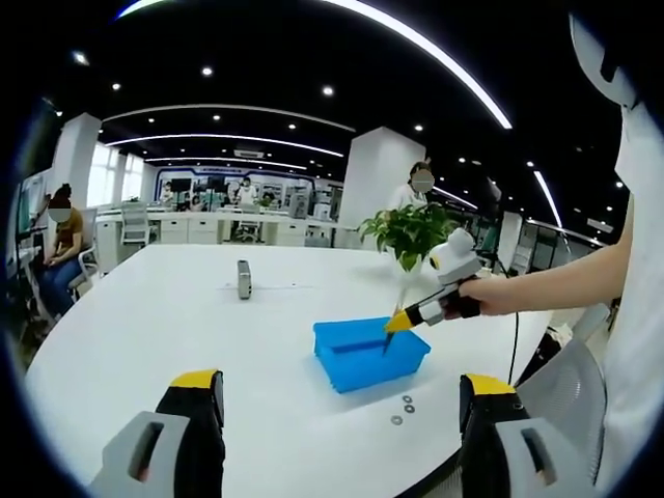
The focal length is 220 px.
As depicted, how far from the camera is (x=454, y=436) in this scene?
0.196m

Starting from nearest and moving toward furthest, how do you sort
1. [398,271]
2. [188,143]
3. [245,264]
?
1. [245,264]
2. [398,271]
3. [188,143]

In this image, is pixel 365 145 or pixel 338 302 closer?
pixel 338 302

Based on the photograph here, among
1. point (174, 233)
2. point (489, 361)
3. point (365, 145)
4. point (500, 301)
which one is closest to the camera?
point (500, 301)

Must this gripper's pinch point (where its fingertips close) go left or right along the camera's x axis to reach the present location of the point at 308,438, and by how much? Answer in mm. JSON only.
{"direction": "left", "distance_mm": 44}

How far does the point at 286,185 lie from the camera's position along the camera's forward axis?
202.80 inches

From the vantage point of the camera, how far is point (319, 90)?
2250mm

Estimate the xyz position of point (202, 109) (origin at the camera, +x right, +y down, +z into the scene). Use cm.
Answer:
(-248.0, -278.2, 244.4)

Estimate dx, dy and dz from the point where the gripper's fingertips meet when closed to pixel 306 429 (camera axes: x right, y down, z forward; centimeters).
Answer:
(-4.8, 12.9, 8.8)

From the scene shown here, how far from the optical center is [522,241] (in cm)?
396.3

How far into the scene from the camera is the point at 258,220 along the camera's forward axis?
271.4 cm

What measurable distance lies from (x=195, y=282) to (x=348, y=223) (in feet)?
10.344

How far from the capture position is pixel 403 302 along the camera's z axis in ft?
2.093

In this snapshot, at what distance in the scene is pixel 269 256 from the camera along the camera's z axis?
2.986ft

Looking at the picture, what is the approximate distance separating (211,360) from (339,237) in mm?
3502

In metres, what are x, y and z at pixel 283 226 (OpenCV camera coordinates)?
(-0.781, -0.536, 2.696)

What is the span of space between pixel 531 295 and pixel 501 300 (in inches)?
1.88

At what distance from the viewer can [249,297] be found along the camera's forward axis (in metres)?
0.508

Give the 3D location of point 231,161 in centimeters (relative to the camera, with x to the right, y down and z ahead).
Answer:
(-287.4, -273.2, 455.5)

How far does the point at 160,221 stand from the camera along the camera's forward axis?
1852 mm

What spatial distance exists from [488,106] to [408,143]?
1.679m

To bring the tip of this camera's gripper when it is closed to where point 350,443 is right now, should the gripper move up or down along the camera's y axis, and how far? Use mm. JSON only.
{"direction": "down", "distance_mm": 141}

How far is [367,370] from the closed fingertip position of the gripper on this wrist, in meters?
0.177

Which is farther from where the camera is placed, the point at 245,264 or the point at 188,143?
the point at 188,143

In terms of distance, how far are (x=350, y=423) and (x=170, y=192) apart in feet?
18.730

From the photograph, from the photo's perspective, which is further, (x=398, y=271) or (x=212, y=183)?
(x=212, y=183)

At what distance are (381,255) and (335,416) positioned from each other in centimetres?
112.1
